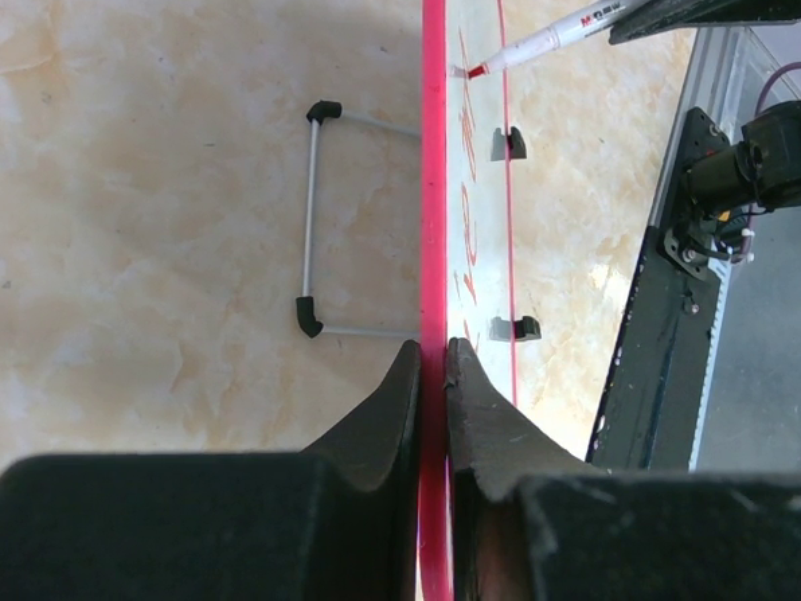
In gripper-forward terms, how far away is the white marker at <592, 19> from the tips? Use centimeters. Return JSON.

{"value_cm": 12.7}

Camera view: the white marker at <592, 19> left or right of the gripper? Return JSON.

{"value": "right"}

